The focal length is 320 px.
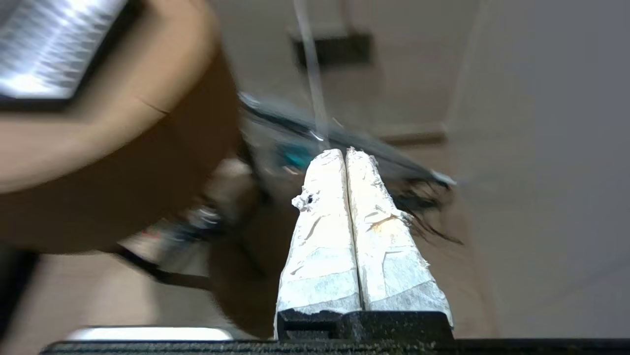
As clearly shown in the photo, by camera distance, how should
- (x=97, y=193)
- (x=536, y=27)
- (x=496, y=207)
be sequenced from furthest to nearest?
(x=496, y=207), (x=536, y=27), (x=97, y=193)

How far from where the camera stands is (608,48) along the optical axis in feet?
1.078

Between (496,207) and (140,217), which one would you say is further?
(496,207)

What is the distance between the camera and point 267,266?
0.820 metres

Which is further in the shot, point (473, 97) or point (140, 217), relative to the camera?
point (473, 97)

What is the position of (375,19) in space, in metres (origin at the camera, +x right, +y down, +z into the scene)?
(0.116, -0.319, 0.632)

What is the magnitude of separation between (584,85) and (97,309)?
1.075 metres

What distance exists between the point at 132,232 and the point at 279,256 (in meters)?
0.482

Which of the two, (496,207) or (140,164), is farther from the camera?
(496,207)

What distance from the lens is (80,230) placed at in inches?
13.97

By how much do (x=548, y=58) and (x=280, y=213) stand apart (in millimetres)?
686

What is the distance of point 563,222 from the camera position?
41.6 cm

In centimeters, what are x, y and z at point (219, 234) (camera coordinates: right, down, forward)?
(-26.7, 15.0, 87.2)

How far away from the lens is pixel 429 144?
0.936 metres

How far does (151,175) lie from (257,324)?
51.5cm

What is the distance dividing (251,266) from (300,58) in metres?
0.529

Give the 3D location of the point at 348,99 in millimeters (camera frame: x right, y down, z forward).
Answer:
(81, -205, 814)

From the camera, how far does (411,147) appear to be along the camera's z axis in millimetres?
943

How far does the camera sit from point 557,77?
41.0cm

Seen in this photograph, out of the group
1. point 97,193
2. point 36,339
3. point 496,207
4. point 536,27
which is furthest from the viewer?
point 36,339

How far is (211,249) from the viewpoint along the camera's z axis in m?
0.868

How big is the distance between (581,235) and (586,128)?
0.130m

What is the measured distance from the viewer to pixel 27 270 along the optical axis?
2.887 ft
